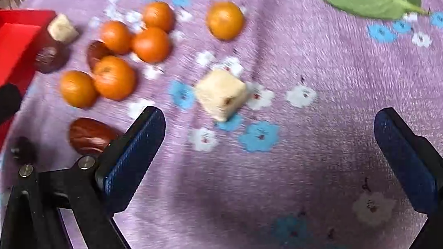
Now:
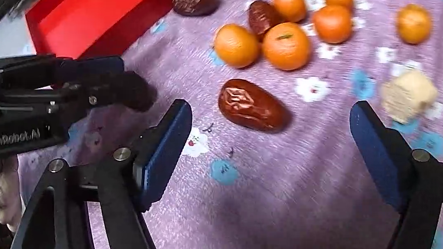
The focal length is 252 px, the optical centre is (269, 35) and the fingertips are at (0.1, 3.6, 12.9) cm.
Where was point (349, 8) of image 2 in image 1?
[164, 26]
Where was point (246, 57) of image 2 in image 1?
[86, 96]
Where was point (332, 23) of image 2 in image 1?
[147, 45]
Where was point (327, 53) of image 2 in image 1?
[152, 73]
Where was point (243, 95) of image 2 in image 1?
[81, 131]
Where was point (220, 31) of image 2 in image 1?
[62, 80]
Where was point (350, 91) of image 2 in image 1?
[170, 103]
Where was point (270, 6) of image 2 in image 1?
[103, 44]
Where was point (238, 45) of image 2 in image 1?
[77, 88]
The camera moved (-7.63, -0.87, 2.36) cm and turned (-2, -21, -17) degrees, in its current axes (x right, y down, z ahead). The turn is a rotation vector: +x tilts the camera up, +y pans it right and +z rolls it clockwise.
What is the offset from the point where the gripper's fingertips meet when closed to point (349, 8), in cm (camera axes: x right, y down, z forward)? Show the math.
Match in image 1: (164, 26)
Lens distortion: too large to triangulate
Depth: about 22.0 cm
Right of the camera: about 7.2 cm
Down from the camera: about -2.4 cm
Offset = (right, down, depth) - fingertips = (7.2, -2.4, 22.0) - (0.1, 3.6, 12.9) = (7.1, -6.0, 9.1) cm
Would closing now pinch that exact spot? no
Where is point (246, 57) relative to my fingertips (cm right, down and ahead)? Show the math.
Match in image 1: (86, 96)
Lens distortion: too large to triangulate
Depth: about 18.9 cm
Right of the camera = (x - centre x) * depth / focal length = (246 - 269) * 18.9 / 252 = -1.7 cm
Down from the camera = (y - centre y) * depth / focal length = (57 - 35) * 18.9 / 252 = 1.6 cm
Offset = (right, down, depth) - fingertips = (-1.7, 1.6, 18.9) - (0.1, 3.6, 12.9) = (-1.8, -2.0, 6.0) cm
Would closing now pinch that exact spot? no
